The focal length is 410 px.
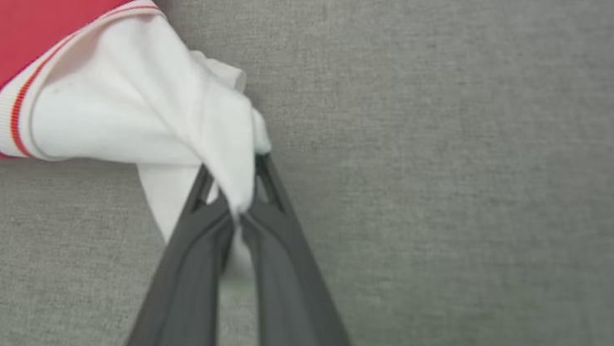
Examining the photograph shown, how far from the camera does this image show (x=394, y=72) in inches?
7.01

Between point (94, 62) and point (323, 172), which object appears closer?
point (94, 62)

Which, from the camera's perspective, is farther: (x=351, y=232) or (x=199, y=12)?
(x=199, y=12)

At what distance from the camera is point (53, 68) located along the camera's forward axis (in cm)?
13.0

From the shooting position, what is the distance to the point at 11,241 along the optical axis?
0.164 meters

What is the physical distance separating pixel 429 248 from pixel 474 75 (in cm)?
7.5

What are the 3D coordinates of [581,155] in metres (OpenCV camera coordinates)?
(0.096, -0.007, 0.160)

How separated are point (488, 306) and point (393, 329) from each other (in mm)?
31

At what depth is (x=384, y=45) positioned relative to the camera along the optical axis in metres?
0.184

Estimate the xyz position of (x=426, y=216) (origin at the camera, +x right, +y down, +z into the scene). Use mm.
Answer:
(41, 15, 156)

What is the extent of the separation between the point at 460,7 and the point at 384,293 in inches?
5.13

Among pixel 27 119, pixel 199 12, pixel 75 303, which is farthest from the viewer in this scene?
pixel 199 12

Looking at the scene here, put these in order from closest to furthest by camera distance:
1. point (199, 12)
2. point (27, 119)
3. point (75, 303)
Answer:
point (27, 119) < point (75, 303) < point (199, 12)

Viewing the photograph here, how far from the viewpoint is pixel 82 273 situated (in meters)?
0.157

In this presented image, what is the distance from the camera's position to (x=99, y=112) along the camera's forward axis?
4.85 inches

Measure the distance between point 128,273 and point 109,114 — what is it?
6.9cm

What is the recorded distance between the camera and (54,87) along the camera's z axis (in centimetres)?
12.7

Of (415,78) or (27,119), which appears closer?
(27,119)

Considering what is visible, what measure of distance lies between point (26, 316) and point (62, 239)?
0.111 feet

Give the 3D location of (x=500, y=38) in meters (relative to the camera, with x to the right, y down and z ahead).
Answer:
(0.081, -0.058, 0.181)

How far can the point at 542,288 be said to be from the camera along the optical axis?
0.479 ft

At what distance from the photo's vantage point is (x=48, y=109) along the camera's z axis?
0.125 m
